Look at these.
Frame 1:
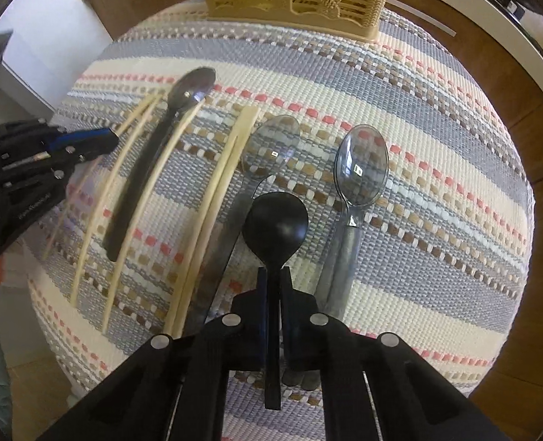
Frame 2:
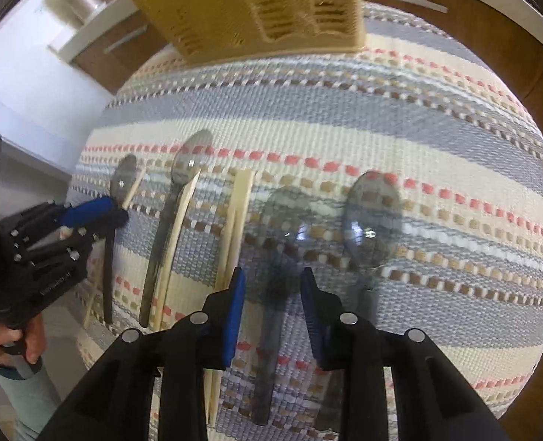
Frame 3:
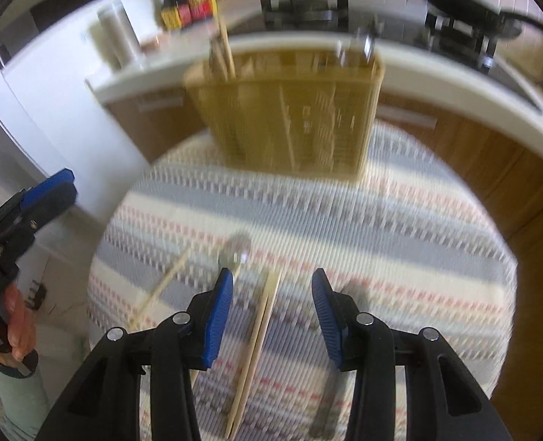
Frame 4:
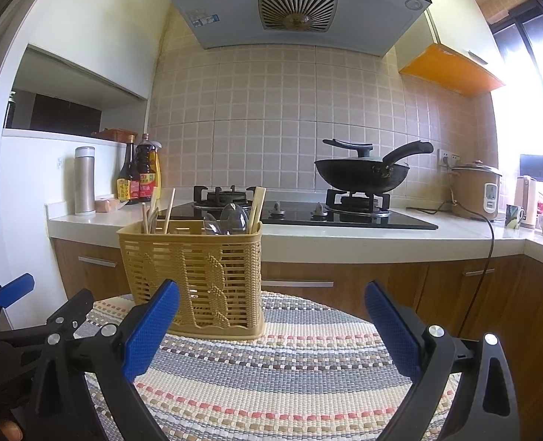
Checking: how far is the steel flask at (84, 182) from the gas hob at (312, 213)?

64.9 centimeters

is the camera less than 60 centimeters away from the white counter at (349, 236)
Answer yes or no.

yes

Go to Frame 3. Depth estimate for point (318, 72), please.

14.9 centimeters

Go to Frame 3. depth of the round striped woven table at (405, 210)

23.7 centimeters

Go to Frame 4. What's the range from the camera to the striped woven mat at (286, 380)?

20.3 centimeters

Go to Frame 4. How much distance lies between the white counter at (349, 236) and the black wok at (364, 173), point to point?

26.0 centimeters

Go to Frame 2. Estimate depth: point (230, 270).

14.2 centimeters

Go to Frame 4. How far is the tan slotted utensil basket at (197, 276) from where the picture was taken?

25.0 centimeters

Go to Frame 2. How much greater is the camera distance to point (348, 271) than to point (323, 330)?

4.9 centimeters

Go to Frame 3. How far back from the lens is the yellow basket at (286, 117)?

19.9 centimeters

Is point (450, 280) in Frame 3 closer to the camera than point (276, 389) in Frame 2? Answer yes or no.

no

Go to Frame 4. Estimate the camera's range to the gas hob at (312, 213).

52.3 centimeters

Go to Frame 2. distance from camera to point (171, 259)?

15.6 centimeters

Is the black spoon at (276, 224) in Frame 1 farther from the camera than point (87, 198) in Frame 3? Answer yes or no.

no

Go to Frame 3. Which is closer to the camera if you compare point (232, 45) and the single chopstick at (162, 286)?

the single chopstick at (162, 286)

